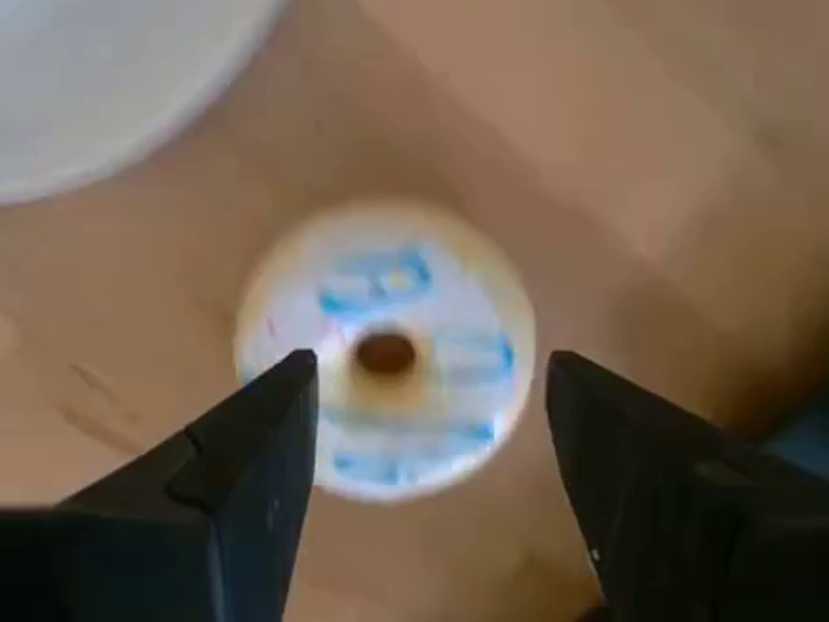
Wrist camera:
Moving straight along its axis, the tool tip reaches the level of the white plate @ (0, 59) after 84 mm.
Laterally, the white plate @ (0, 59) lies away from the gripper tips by 117 mm left.
